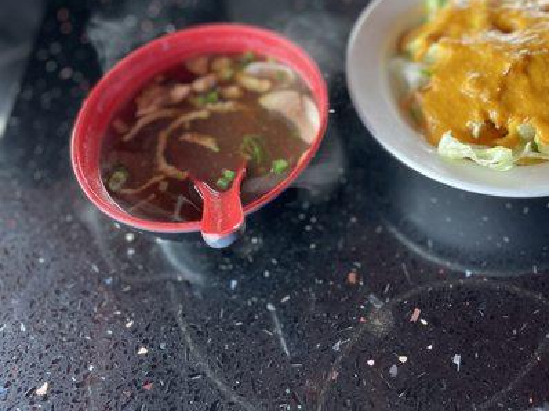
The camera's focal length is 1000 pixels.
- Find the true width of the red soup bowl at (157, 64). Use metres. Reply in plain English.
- I'd estimate 0.105m.
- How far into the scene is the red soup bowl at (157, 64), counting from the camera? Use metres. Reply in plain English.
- 0.522m from the camera.
